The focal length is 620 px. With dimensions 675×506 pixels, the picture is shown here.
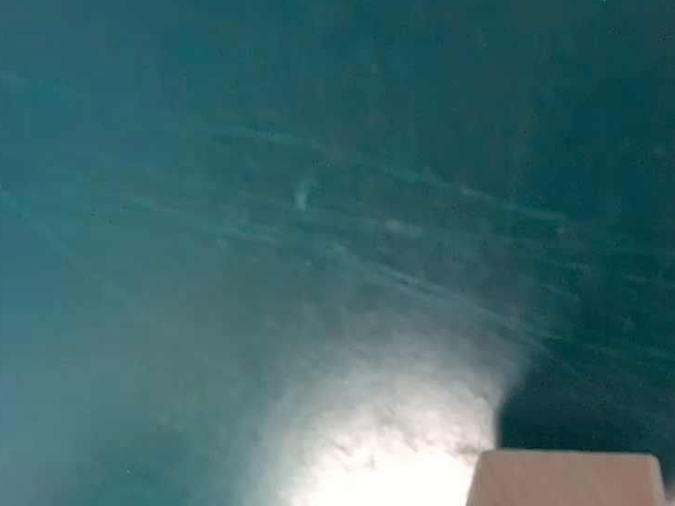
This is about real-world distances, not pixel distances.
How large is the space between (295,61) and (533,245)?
0.044 meters

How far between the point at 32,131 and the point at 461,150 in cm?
7.0

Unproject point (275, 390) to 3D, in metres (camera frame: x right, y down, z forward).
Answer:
(-0.010, 0.023, 0.117)

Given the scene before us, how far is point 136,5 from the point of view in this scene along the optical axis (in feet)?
0.361

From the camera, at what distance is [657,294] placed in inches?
3.43

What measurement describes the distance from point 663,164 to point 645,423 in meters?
0.040

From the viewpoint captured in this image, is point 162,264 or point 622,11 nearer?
point 622,11

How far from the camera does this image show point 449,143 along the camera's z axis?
95 millimetres

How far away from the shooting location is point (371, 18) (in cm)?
9.6

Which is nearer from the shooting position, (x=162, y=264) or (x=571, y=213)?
(x=571, y=213)

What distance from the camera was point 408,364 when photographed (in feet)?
0.349

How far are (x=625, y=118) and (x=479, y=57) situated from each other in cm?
2.3

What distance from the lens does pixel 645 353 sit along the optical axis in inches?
3.54

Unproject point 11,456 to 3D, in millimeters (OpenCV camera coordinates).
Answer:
(-59, 38, 143)

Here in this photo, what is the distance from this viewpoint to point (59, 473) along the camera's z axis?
0.140 metres

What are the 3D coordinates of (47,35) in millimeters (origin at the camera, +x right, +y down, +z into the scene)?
(-41, -30, 117)

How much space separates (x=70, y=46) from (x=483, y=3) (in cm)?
6.4

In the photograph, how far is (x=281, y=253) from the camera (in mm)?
110

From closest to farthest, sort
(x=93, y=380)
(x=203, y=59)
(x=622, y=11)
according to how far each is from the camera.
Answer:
(x=622, y=11) → (x=203, y=59) → (x=93, y=380)

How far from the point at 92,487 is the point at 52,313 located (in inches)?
1.31

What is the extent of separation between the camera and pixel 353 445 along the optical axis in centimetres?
11.4

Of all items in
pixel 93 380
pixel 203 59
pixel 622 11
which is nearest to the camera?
pixel 622 11
